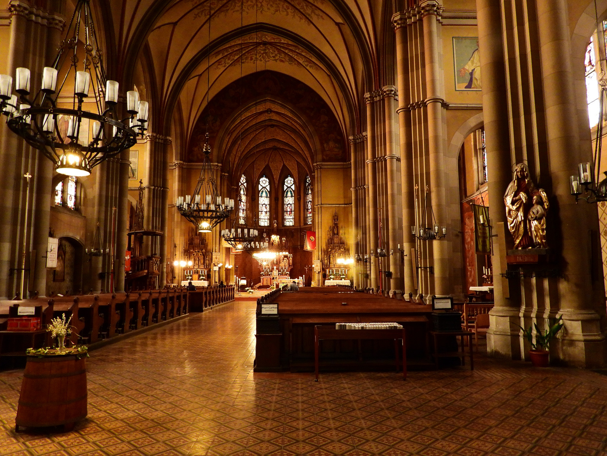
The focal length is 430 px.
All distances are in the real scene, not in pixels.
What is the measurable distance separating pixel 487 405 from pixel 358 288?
1796 centimetres

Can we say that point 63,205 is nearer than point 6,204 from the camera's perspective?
No

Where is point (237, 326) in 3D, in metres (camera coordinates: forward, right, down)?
(12.89, -1.96, 2.93)

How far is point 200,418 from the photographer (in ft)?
14.6

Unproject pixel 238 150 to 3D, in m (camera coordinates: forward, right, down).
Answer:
(41.44, -6.22, -7.44)

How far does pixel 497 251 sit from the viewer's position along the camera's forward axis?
7.76 metres

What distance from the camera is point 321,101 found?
33188 mm

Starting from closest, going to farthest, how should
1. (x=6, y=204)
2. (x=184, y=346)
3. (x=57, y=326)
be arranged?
(x=57, y=326), (x=184, y=346), (x=6, y=204)

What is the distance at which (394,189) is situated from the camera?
17.5 m

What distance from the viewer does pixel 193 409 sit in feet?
15.6

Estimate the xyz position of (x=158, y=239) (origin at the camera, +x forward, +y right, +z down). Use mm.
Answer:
(24562, -8275, 661)

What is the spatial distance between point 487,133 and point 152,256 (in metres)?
19.4

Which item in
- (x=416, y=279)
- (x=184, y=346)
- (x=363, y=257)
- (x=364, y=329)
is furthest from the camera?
(x=363, y=257)

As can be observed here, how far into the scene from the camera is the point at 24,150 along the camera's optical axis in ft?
37.1

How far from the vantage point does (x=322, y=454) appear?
140 inches

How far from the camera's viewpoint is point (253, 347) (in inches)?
355

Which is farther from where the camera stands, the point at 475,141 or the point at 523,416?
the point at 475,141

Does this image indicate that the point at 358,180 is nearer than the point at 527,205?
No

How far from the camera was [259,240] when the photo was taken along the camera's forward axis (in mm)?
44938

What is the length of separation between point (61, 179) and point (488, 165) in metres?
15.0

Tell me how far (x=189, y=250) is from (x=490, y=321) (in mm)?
26508

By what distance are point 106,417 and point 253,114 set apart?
110 feet

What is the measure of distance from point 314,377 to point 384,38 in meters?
16.3
